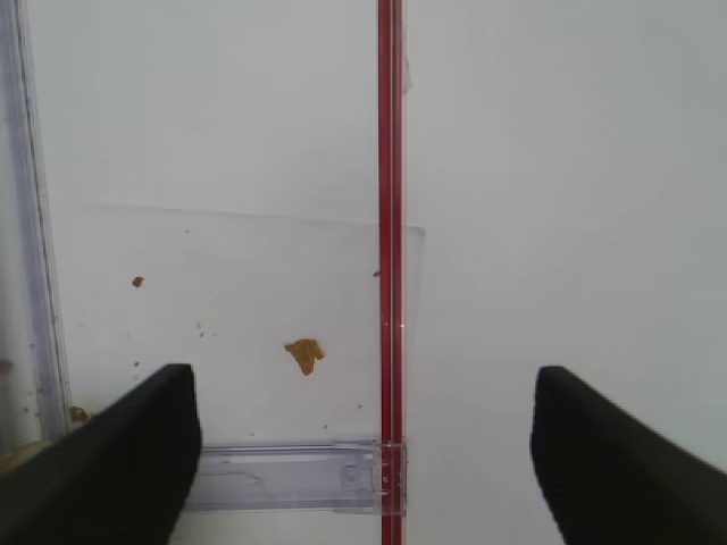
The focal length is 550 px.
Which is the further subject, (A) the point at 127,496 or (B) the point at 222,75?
(B) the point at 222,75

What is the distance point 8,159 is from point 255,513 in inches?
8.07

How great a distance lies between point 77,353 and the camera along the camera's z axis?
0.27 meters

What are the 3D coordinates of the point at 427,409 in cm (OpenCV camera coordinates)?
(3.0, 7.6, 27.6)

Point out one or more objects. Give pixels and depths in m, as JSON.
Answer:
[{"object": "bread crumb", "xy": [303, 354], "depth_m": 0.269}]

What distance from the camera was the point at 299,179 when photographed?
0.25 m

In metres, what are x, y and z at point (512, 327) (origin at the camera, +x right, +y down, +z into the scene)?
(0.071, 0.035, 0.268)

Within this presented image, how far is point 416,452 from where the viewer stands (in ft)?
0.92

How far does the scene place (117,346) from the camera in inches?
10.48

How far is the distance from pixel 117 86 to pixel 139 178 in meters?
0.04

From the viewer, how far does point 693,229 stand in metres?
0.26

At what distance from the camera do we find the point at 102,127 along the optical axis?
0.807 feet

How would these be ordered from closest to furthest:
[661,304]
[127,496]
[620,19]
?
[127,496] → [620,19] → [661,304]

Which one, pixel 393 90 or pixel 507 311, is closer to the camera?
pixel 393 90

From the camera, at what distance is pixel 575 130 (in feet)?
0.82

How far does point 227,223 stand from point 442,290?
0.10 metres

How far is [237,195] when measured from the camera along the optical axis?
253 mm

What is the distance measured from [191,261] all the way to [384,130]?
108mm
